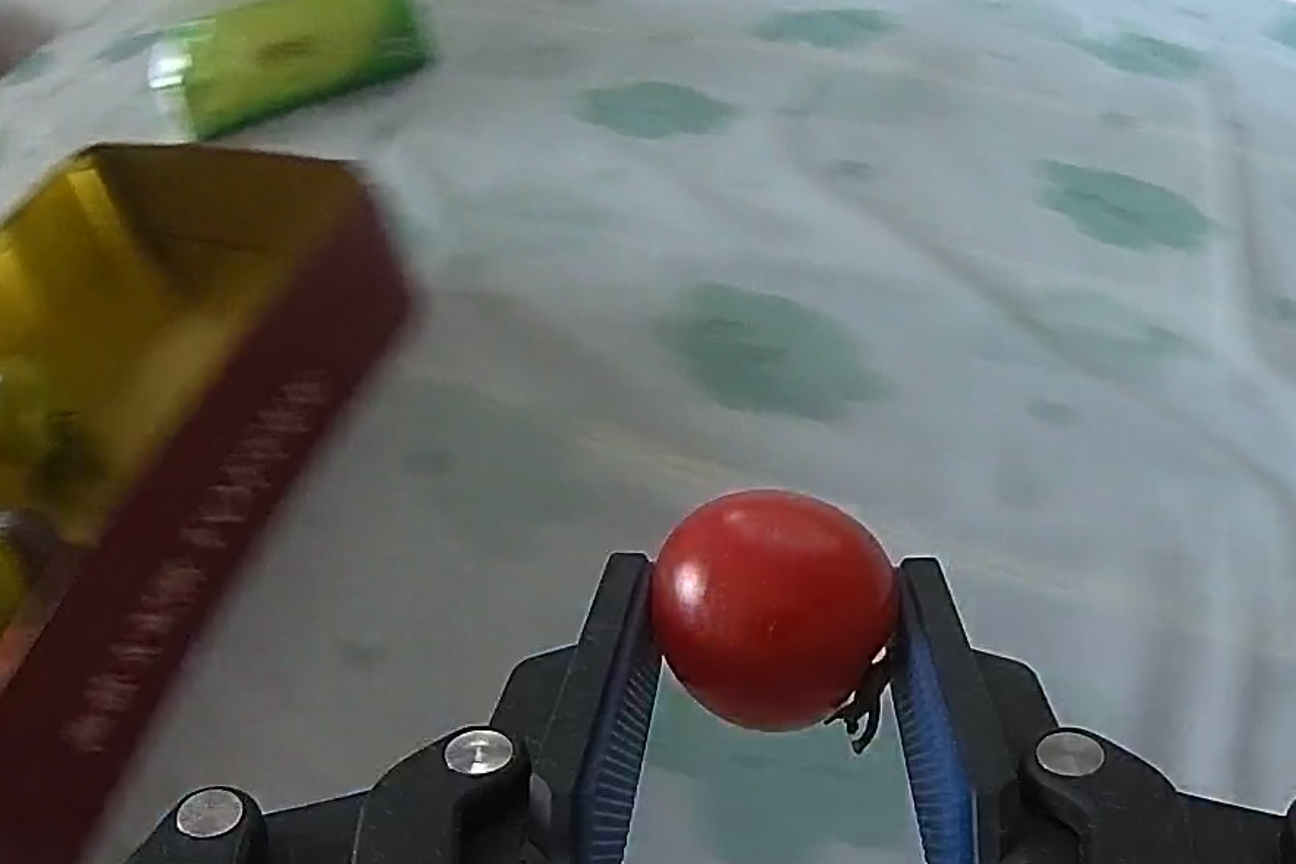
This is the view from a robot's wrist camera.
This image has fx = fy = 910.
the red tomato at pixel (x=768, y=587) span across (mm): 29
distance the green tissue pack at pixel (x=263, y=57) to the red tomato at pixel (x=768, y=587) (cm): 38.1
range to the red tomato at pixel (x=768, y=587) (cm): 10.2
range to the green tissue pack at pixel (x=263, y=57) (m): 0.357
